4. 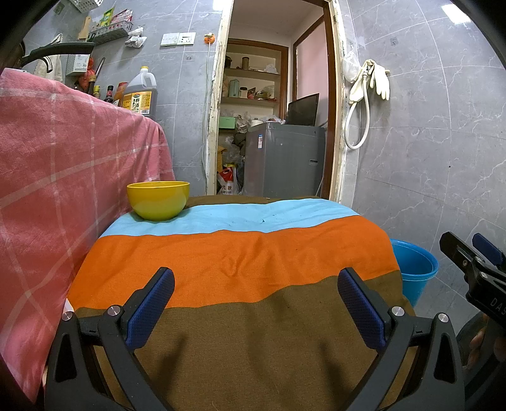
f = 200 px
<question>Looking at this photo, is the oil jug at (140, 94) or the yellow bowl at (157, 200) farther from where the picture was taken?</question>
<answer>The oil jug</answer>
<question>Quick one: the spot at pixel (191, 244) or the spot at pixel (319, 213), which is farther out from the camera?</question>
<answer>The spot at pixel (319, 213)</answer>
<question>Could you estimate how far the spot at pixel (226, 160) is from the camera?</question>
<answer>186.3 centimeters</answer>
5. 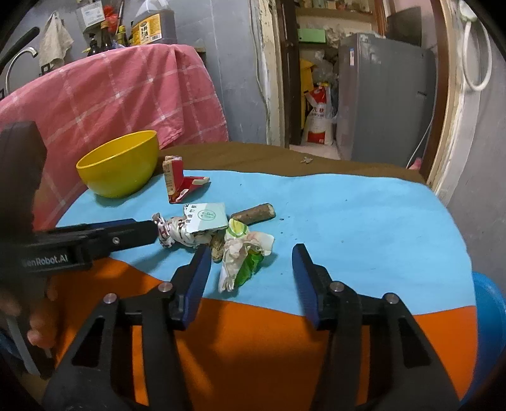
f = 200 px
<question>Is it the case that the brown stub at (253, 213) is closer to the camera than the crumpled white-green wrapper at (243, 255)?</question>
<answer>No</answer>
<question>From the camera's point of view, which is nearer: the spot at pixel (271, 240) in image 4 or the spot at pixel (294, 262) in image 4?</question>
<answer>The spot at pixel (294, 262) in image 4</answer>
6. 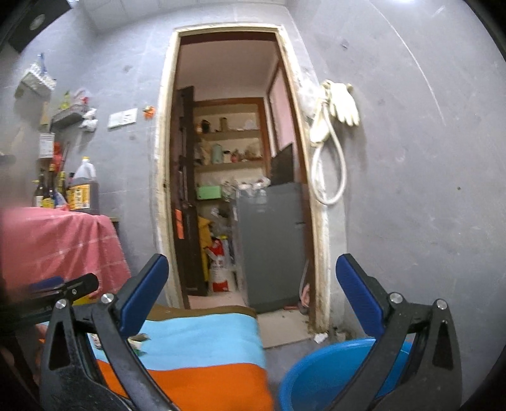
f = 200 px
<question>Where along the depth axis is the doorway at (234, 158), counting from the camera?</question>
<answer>214.2 centimeters</answer>
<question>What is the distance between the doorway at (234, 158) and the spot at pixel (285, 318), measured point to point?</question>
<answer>168.3 centimeters</answer>
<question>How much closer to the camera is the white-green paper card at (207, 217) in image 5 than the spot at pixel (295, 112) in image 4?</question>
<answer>138.4 centimeters</answer>
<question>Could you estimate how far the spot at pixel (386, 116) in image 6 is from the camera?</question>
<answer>48.5 centimeters</answer>
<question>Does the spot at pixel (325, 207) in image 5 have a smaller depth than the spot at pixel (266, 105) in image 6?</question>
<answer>Yes</answer>
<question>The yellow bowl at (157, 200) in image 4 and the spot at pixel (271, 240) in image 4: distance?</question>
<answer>21.0 centimeters</answer>
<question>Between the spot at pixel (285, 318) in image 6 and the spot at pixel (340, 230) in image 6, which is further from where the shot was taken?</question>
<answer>The spot at pixel (285, 318) in image 6</answer>
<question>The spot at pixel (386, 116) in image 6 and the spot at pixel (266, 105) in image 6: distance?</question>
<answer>185.4 centimeters</answer>
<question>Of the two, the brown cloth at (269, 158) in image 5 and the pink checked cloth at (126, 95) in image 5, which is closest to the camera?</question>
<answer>The brown cloth</answer>
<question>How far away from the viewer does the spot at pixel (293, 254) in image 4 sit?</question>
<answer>23.7 centimeters</answer>
